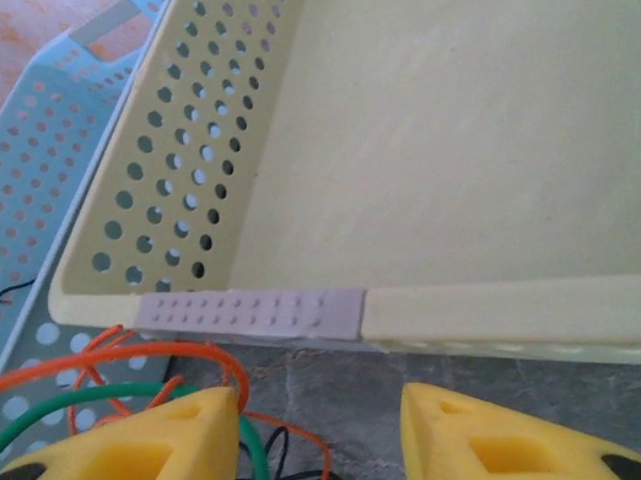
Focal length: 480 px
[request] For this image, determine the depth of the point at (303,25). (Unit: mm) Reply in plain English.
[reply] The camera is separated from the point at (303,25) by 312 millimeters.
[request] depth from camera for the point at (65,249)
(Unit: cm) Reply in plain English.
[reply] Along the camera's viewing axis, the point at (65,249) is 19.1 centimeters out.
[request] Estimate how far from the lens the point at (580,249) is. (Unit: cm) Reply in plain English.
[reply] The point at (580,249) lies at roughly 15.6 centimeters from the camera.
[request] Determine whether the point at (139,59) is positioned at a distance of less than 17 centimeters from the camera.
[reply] No
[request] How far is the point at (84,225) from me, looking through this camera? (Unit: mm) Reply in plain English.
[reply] From where the picture was taken, the point at (84,225) is about 194 millimeters away.
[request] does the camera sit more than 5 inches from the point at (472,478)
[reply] No
